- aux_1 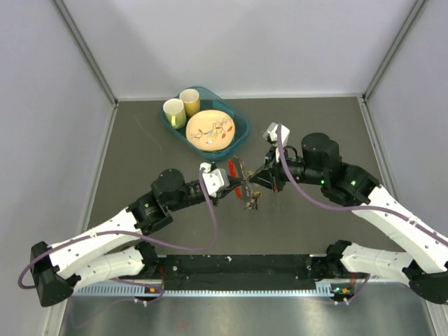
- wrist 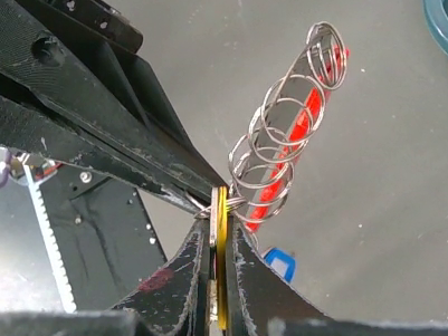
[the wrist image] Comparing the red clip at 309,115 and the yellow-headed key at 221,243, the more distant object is the red clip.
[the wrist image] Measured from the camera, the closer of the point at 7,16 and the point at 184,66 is the point at 7,16.
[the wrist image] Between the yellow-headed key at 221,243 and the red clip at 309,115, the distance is 2.4 inches.
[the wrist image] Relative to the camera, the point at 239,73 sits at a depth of 20.4 inches.
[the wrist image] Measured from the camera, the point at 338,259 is 16.4 inches away.
